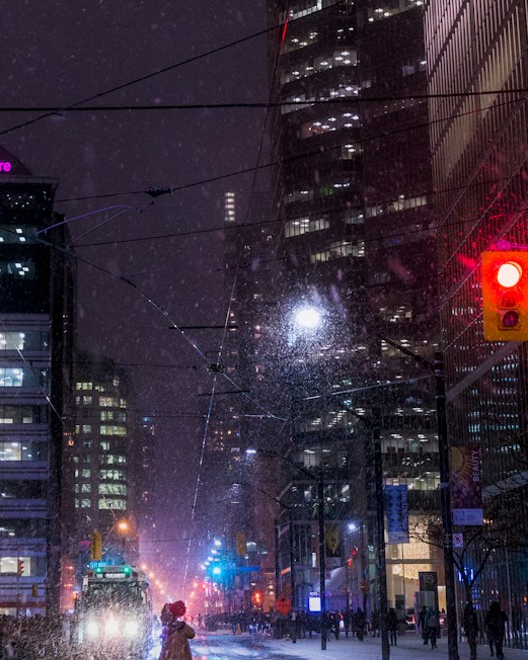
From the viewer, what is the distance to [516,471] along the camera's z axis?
57.3 m

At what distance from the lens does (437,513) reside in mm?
77834

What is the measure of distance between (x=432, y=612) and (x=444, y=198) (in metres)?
30.2

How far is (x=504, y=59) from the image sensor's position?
2293 inches

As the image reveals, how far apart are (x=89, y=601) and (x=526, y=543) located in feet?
65.8

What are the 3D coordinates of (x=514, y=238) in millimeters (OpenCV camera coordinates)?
(10571, -3909, 56631)

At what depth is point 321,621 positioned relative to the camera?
5579cm

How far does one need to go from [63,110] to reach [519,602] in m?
42.0

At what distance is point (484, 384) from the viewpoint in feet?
212

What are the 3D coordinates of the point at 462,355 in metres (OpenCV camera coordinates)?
(10.49, 1.33, 71.07)

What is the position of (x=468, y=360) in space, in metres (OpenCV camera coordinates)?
(10.53, 1.56, 69.27)

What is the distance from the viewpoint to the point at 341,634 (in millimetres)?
80616

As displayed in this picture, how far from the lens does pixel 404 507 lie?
55.5 metres

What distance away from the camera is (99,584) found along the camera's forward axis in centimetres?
6074

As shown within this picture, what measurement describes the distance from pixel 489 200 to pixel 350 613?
26.7 meters

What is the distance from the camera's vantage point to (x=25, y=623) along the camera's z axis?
65.0 m
